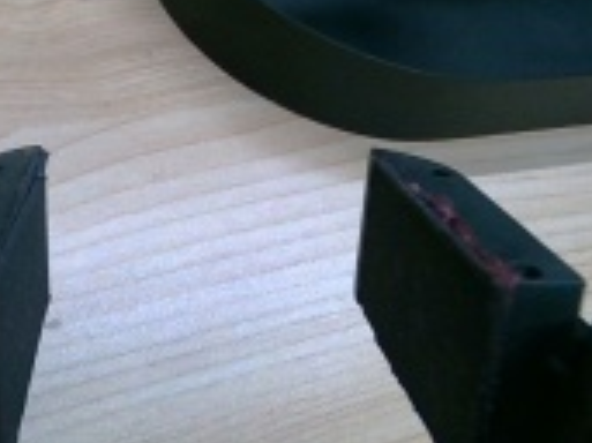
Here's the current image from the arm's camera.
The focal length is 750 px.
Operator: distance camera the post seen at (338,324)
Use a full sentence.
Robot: I'd need a view that shows the post, and this one doesn't.
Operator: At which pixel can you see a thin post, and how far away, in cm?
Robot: I don't see the thin post anywhere in the frame.
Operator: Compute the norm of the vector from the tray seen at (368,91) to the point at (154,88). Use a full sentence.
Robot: The tray seen at (368,91) and the point at (154,88) sit about 6.2 centimetres from each other.
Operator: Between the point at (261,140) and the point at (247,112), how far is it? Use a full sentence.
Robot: Going straight from the point at (247,112) to the point at (261,140) covers 1.0 centimetres.
